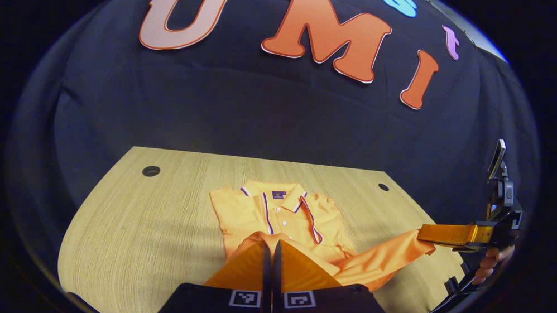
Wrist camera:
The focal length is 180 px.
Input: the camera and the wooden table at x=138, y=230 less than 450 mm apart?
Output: yes
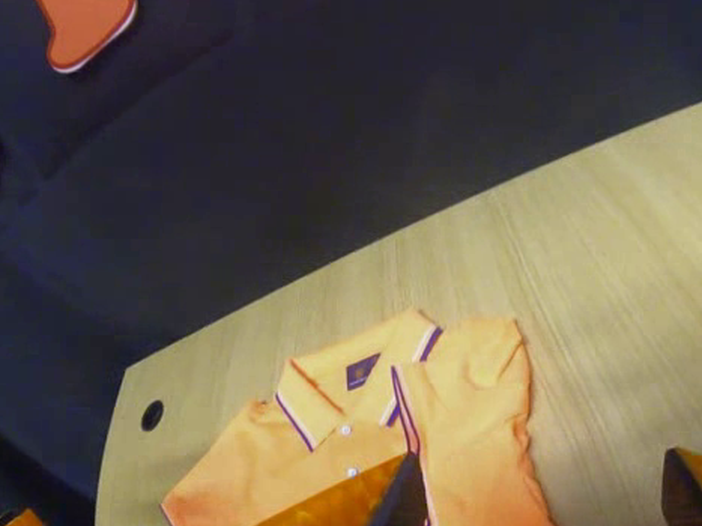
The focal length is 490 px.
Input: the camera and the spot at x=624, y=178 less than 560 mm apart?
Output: yes
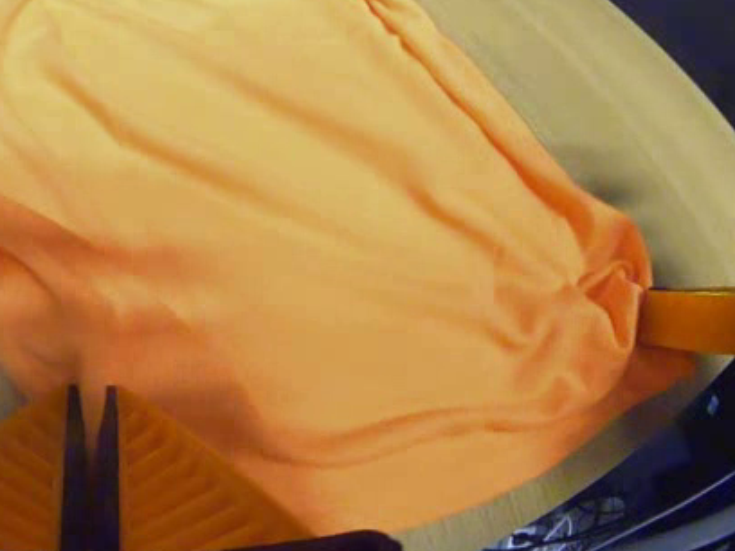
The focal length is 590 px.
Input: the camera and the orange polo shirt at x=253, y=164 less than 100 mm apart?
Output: no
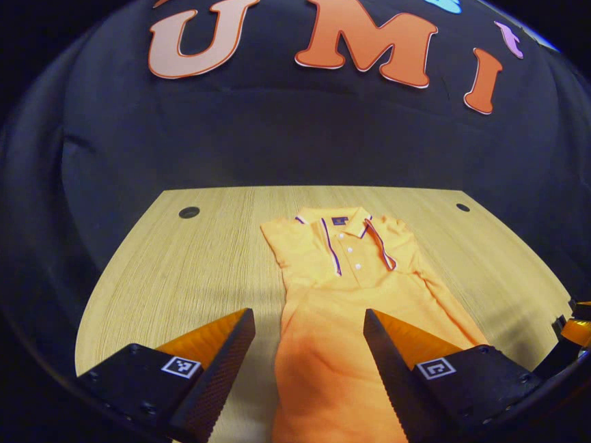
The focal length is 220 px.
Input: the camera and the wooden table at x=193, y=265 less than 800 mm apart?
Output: yes
